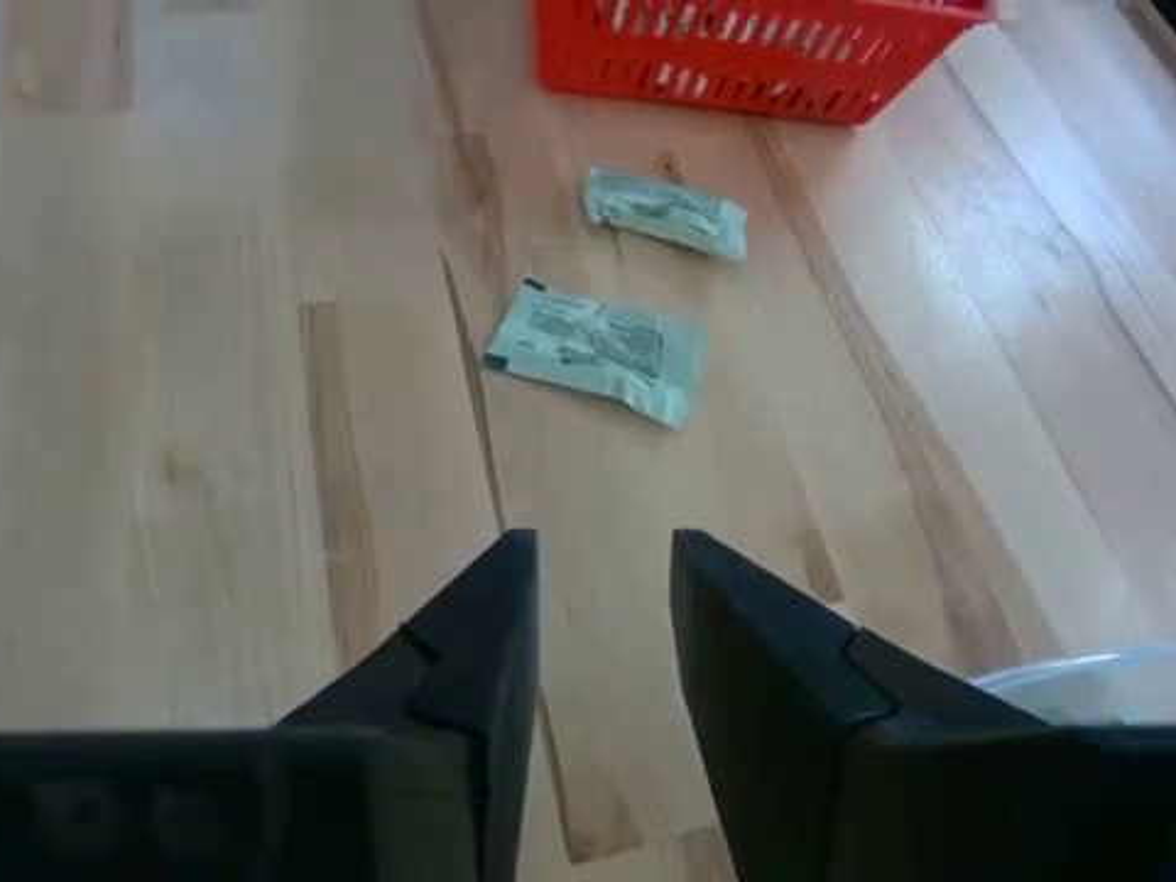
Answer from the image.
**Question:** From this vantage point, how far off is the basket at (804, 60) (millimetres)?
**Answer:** I'd say 264mm.

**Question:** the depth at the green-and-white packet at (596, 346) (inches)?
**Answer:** 9.1in.

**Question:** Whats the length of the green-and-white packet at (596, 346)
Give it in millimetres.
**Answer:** close to 59mm

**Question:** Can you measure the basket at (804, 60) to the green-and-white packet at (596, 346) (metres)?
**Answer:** roughly 0.127m

